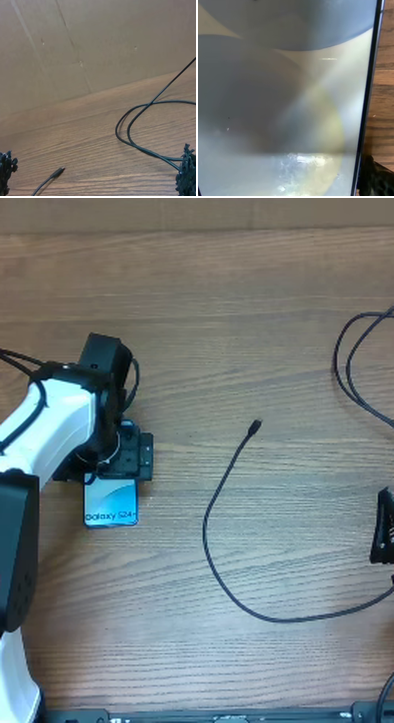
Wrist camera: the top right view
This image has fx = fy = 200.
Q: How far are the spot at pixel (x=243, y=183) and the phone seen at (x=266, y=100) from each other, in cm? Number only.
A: 4.3
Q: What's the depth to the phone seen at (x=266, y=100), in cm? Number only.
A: 7.3
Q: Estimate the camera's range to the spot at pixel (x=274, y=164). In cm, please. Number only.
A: 8.4
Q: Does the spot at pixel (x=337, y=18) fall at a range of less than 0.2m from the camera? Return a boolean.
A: True
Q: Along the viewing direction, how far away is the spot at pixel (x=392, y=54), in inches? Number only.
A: 3.0
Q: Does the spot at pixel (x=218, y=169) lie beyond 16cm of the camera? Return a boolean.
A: False
